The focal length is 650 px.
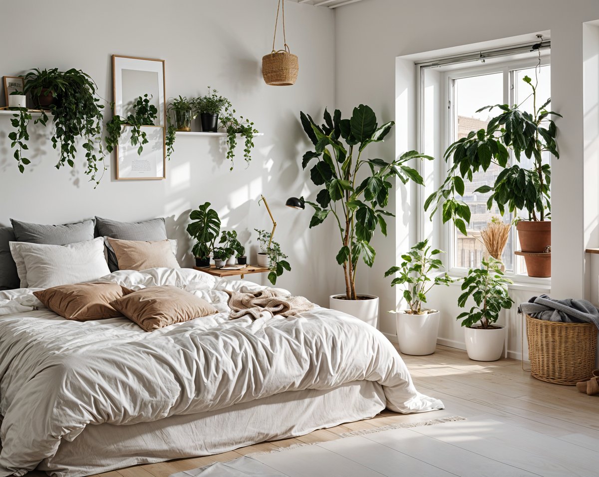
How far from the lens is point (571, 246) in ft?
13.7

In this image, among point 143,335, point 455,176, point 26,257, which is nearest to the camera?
point 143,335

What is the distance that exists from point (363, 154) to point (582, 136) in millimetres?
1853

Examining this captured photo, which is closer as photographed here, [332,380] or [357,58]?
[332,380]

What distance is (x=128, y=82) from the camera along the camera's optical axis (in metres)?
4.50

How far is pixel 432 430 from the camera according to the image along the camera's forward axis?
328cm

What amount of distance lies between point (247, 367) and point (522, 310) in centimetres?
213

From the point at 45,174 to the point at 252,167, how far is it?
1600mm

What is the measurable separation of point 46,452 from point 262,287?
70.8 inches

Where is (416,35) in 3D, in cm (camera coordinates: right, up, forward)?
(90, 156, 498)

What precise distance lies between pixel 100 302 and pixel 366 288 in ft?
8.81

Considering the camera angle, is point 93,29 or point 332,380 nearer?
point 332,380

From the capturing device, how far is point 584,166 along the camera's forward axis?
409cm

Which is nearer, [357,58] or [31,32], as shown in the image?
[31,32]

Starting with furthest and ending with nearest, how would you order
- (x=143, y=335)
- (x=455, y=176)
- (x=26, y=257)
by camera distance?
1. (x=455, y=176)
2. (x=26, y=257)
3. (x=143, y=335)

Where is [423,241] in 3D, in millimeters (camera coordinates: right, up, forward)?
(972, -25, 5078)

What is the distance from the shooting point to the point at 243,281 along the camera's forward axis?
432 centimetres

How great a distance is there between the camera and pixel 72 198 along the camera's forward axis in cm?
437

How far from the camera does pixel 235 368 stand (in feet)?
9.71

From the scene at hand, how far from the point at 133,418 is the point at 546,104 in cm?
333

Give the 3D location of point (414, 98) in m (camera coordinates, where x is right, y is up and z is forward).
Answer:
(0.94, 1.15, 5.32)

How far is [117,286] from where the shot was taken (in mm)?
3672

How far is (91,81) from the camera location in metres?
4.38
